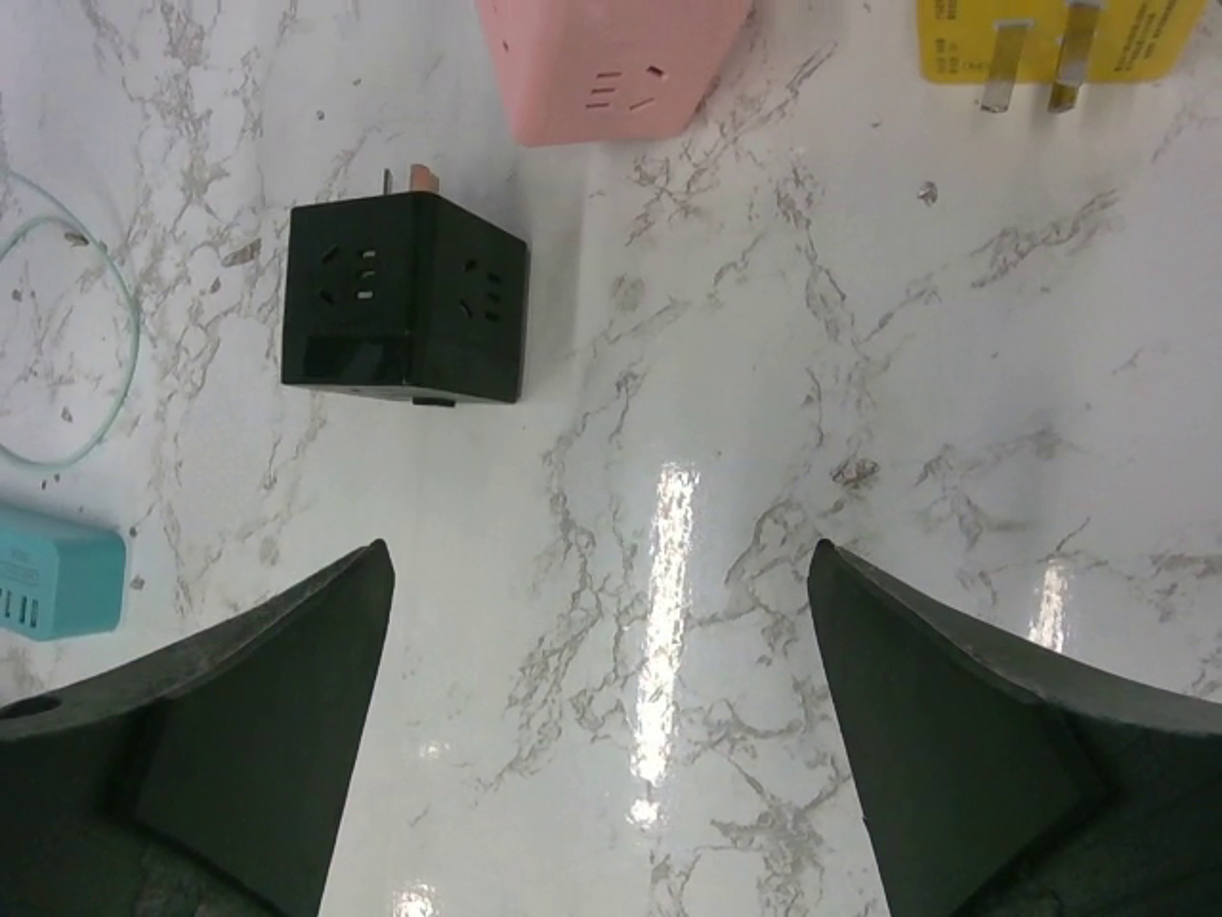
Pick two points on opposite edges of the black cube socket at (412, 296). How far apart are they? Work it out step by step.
Physical size ~ 7.8 cm
Edge pixels: (288, 288), (526, 304)
Size in the image = sqrt((526 - 288)**2 + (304 - 288)**2) = 239 px
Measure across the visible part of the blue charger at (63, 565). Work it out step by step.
Physical size ~ 5.8 cm
Edge pixels: (63, 520), (63, 637)
Size in the image = 637 - 520 = 117 px
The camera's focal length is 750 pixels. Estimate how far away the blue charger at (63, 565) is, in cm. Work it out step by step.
Distance = focal length * physical size / size in the image = 750 * 5.8 / 117 = 37.2 cm
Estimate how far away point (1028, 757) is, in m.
0.073
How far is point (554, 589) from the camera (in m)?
0.263
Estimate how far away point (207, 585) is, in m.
0.340
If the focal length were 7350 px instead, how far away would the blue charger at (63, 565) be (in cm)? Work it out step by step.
Distance = focal length * physical size / size in the image = 7350 * 5.8 / 117 = 364.4 cm
